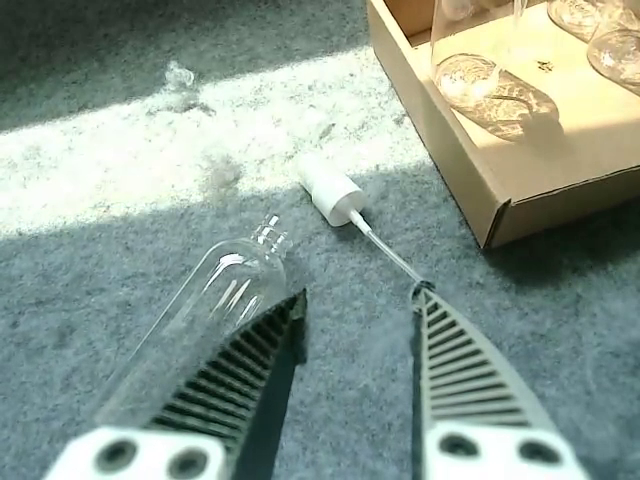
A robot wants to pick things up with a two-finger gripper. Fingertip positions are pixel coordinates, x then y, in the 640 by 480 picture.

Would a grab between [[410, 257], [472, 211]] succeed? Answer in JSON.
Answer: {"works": false, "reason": "misses"}

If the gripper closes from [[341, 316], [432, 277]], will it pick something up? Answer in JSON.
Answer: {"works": false, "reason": "misses"}

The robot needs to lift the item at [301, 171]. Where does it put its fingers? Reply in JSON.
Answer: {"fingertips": [[302, 224], [375, 180]]}

